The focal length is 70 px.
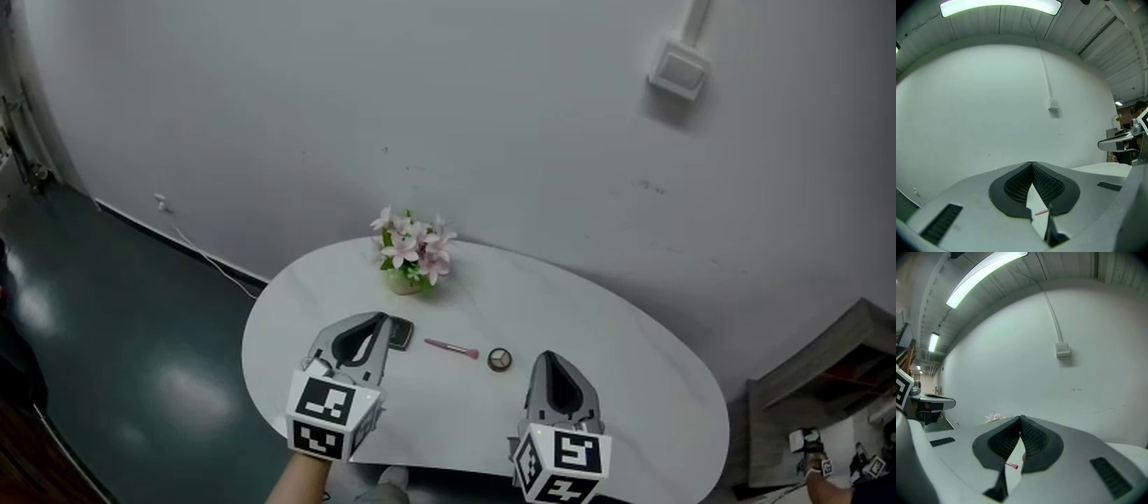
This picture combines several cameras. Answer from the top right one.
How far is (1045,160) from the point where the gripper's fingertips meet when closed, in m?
0.492

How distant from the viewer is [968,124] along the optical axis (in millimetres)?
465

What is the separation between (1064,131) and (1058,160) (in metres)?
0.249

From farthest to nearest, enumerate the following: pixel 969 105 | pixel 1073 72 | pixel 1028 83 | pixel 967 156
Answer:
pixel 1073 72 > pixel 1028 83 > pixel 969 105 > pixel 967 156

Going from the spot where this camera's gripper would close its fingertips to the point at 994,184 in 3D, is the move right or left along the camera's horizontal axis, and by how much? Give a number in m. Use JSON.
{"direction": "left", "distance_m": 0.044}

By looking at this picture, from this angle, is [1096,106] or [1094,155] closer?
[1094,155]

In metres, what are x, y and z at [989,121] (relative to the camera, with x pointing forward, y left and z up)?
(0.494, 0.221, 0.032)

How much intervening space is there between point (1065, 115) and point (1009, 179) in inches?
27.18

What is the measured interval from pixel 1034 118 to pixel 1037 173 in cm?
48.0

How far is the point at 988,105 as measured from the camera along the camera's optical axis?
504mm

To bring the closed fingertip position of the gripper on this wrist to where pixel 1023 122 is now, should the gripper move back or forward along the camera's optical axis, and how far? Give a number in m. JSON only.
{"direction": "forward", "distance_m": 0.422}

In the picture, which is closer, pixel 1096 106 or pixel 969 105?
pixel 969 105

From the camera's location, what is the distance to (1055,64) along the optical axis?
67.3 cm

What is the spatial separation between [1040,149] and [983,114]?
1.565ft

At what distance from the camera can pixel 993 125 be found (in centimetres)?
49.4

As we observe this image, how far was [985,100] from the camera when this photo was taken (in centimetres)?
50.5

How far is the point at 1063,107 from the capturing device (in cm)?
60.9

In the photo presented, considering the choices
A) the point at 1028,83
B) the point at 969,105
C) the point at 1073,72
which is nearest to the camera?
the point at 969,105

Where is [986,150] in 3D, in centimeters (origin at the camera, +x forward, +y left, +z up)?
(46.7, 23.7, -16.5)

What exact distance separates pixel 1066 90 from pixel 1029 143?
638 millimetres

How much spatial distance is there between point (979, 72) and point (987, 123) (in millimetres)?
469

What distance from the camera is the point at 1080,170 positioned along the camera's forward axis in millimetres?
442

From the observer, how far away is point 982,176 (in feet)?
0.219

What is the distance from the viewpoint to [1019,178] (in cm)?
7.7

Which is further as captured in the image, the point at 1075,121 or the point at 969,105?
the point at 1075,121

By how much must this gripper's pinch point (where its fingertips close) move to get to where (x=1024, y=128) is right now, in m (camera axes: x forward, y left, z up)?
(0.418, 0.000, 0.034)

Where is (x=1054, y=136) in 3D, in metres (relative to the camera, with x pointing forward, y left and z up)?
(0.558, -0.257, -0.082)
